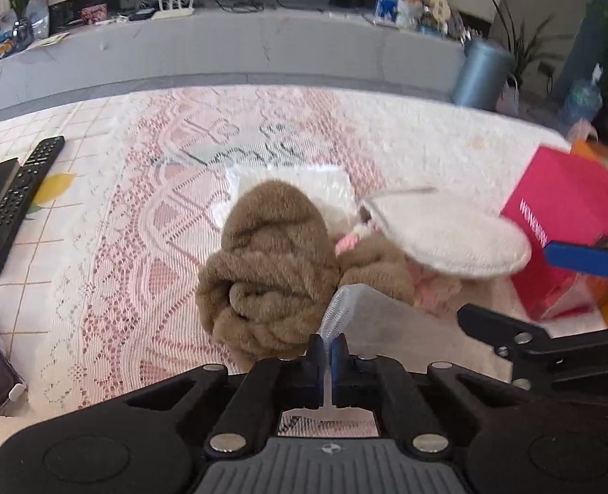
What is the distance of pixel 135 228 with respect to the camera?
0.285 meters

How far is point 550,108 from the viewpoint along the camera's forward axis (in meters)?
1.985

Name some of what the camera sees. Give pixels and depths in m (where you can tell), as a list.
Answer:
- lace-covered tabletop (154, 247)
- brown plush towel (269, 275): 0.195 m
- black remote (15, 201)
- translucent plastic bag (375, 317)
- white bubble-wrap pouch (292, 180)

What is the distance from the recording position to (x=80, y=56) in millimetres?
1244

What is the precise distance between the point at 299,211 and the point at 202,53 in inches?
62.17

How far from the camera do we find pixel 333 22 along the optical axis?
137.3 centimetres

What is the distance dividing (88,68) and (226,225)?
5.726 feet

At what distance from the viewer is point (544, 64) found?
1.758m

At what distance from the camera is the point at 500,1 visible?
4.703 feet

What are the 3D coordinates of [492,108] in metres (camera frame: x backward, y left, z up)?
(-1.566, -1.003, 0.766)

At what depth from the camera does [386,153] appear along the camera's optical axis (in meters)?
0.406

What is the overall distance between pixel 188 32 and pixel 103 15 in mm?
595

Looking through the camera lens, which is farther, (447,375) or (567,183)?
(567,183)

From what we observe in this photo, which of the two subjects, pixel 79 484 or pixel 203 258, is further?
pixel 203 258

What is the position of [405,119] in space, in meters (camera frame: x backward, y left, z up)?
(-0.474, -0.147, 0.191)

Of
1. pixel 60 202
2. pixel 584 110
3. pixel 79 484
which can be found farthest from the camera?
pixel 584 110

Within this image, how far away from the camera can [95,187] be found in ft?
1.034

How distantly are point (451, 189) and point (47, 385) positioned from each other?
438 millimetres
